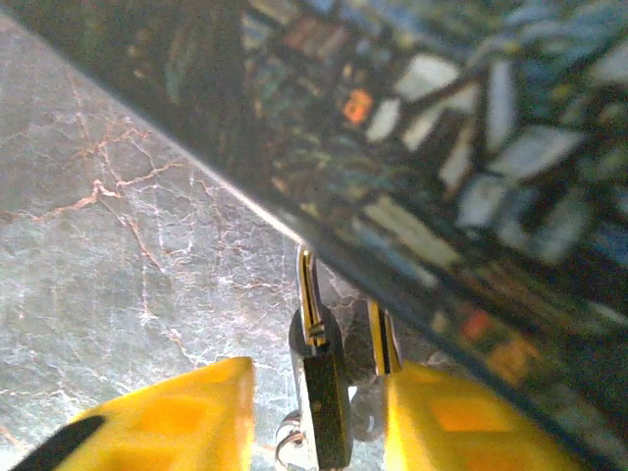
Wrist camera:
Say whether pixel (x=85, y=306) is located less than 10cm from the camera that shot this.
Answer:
no
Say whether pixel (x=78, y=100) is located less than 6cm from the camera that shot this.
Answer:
no
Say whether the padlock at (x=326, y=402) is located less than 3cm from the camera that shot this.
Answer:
no
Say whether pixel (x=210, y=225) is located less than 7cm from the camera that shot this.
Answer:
no
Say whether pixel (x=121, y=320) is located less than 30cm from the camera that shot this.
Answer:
yes
